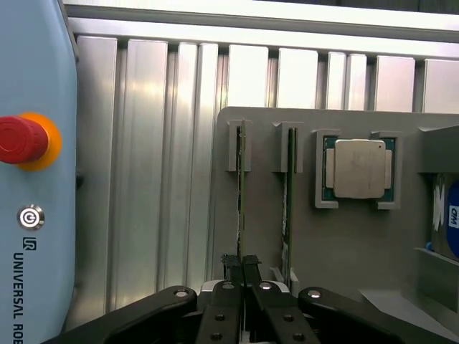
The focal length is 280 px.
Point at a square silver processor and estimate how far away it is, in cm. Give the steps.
Pixel: (359, 164)
Endpoints: (360, 140), (360, 198)
Apparent size = 198 - 140 = 58 px
Actual size: about 4.3 cm
Distance from the camera = focal length * actual size / apparent size = 280 * 4.3 / 58 = 20.8 cm
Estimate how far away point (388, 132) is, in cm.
20.8
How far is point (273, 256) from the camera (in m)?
0.218
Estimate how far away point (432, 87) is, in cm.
22.7
